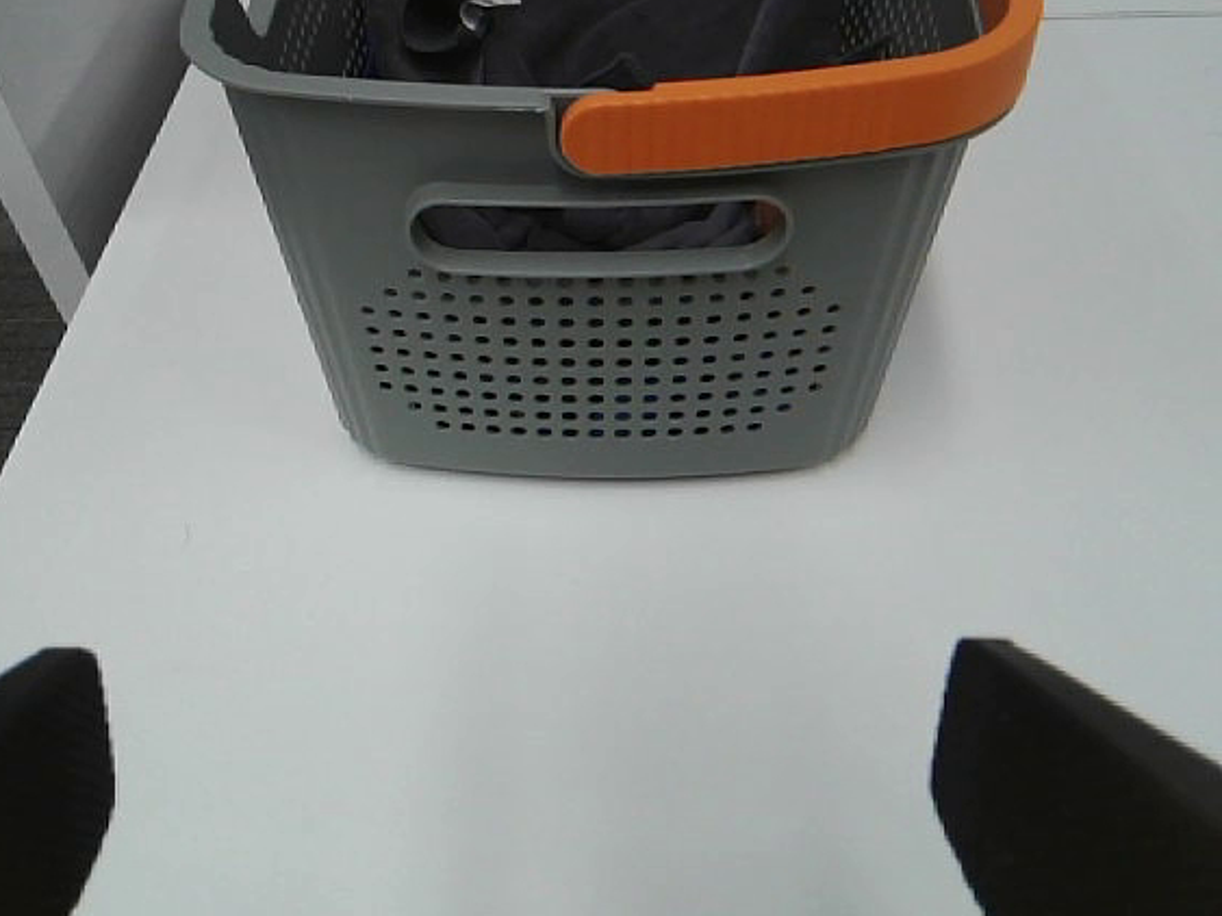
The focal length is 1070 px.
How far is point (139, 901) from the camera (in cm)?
34.9
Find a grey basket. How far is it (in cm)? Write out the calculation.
Location: (713, 361)
Opposite edges: (259, 180), (888, 358)
Size in the image = sqrt((888 - 259)^2 + (358 - 180)^2) = 654 px
Actual size ≈ 23.2 cm
Depth = focal length * actual size / size in the image = 1070 * 23.2 / 654 = 38.0 cm
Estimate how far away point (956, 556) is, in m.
0.417
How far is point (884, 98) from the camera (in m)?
0.300
